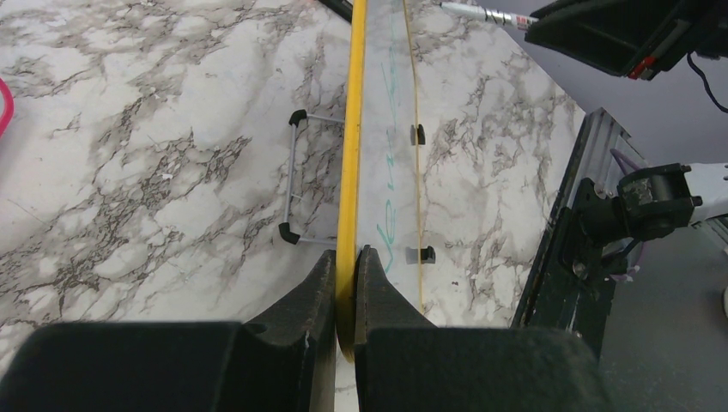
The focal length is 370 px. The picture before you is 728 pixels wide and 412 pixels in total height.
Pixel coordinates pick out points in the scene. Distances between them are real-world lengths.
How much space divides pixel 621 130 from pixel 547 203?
34.2 centimetres

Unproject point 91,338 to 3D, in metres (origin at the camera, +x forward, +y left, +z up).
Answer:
(0.035, 0.026, -0.012)

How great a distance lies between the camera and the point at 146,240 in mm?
313

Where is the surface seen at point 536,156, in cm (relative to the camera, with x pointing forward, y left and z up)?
(60.8, -27.7, 8.8)

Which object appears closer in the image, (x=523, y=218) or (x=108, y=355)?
(x=108, y=355)

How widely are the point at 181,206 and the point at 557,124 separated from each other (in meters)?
0.636

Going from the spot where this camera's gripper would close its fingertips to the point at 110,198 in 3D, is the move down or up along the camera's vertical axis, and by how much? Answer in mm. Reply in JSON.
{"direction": "up", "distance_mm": 29}

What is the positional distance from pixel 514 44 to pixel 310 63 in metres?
0.451

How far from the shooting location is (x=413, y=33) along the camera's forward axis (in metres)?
0.579

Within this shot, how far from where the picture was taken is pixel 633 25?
0.261 m

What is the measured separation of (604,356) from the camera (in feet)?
1.660

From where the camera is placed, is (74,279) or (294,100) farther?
(294,100)

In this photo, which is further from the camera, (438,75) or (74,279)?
(438,75)

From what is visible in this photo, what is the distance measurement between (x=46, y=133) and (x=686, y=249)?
3.222 feet

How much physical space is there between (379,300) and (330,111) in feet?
1.284

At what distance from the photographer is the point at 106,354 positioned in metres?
0.034

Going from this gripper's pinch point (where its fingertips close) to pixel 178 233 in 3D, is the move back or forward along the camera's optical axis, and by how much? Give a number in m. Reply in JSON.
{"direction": "forward", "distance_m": 0.177}

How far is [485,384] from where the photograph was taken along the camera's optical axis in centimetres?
3.2

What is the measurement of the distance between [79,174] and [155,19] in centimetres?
19.2

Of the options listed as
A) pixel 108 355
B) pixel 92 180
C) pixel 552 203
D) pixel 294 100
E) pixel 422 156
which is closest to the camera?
pixel 108 355

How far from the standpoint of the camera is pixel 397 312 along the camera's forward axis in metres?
0.083

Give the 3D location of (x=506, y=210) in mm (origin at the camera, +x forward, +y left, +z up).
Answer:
(530, -199, 0)

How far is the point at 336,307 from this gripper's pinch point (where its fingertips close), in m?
0.060

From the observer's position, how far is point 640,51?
270 mm

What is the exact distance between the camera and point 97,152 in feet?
1.050

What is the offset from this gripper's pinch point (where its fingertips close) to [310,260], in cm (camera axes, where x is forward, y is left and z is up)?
(22.4, 5.0, -3.1)

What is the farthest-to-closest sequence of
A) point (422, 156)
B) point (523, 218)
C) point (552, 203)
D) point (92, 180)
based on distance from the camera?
1. point (552, 203)
2. point (523, 218)
3. point (422, 156)
4. point (92, 180)
